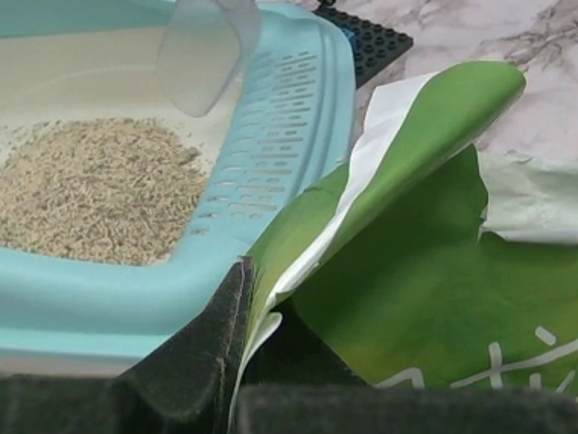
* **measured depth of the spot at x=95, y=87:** 59.5 cm
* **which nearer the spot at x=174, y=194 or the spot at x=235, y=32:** the spot at x=235, y=32
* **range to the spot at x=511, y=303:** 16.5 cm
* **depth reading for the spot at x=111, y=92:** 59.5 cm
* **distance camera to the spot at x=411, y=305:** 15.8 cm
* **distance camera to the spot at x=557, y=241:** 16.5 cm
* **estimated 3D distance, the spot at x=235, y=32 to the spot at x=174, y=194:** 17.0 cm
